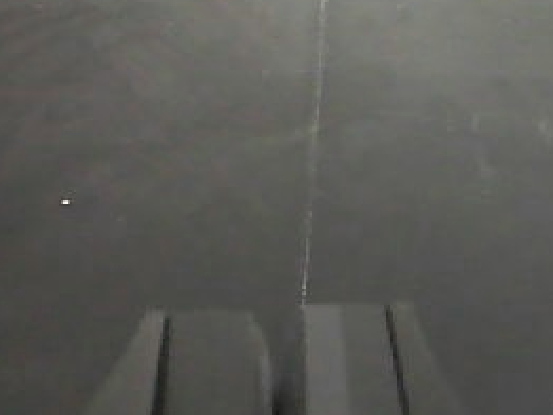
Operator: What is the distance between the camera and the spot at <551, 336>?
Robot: 345 millimeters
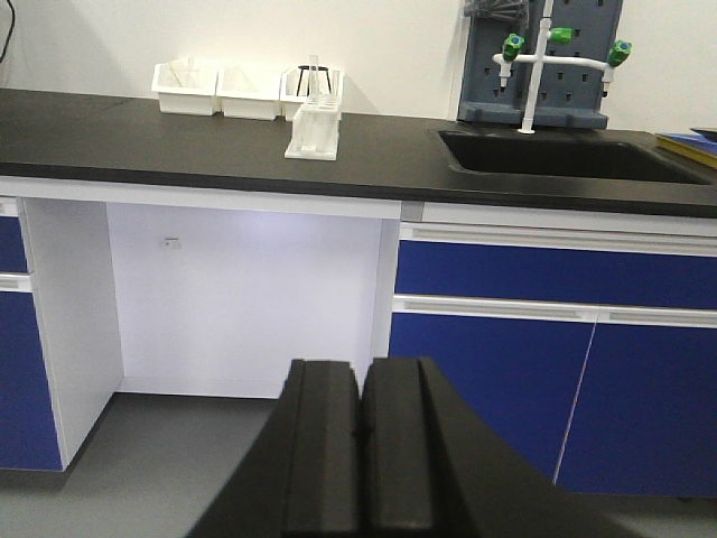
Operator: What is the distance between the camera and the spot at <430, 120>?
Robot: 1578 millimeters
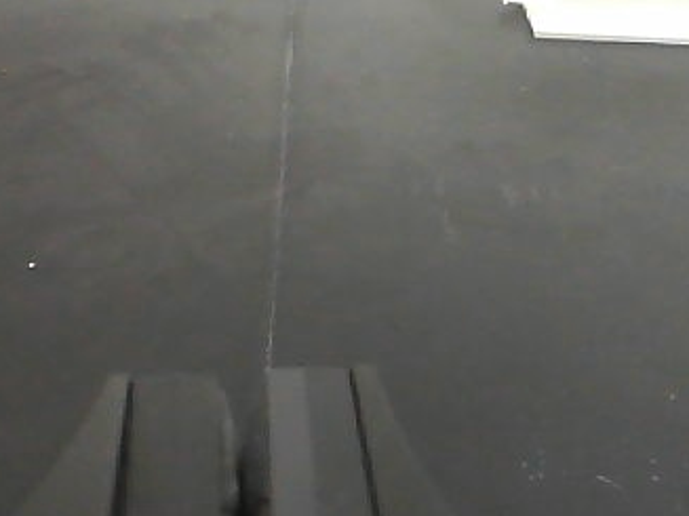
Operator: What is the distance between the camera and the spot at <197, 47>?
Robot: 556 millimeters
